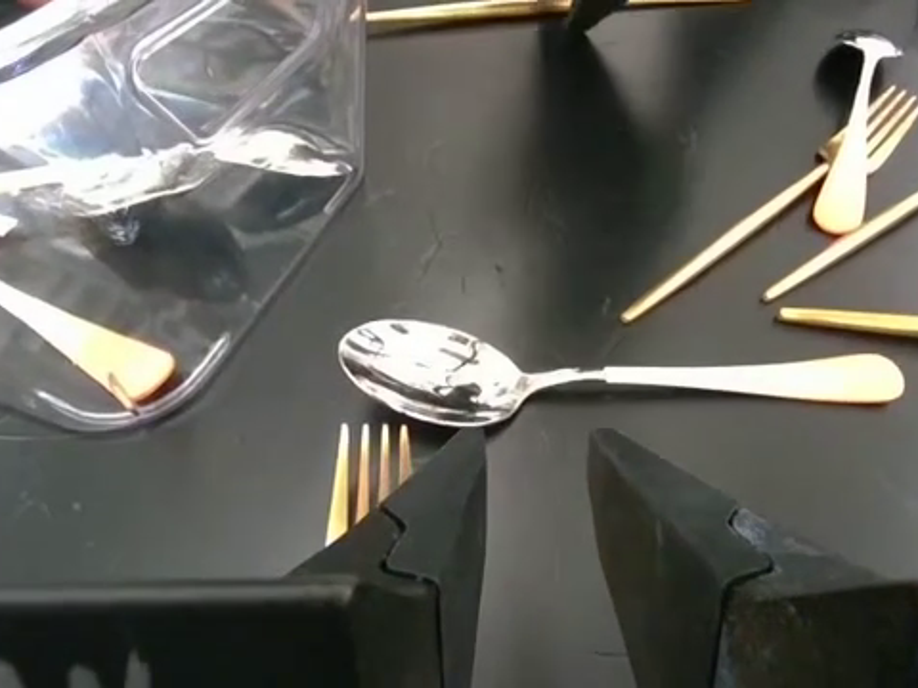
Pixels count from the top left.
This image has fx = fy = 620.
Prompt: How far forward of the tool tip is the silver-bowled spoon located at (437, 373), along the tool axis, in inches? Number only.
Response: 2.3

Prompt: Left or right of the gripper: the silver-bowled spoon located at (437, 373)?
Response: left

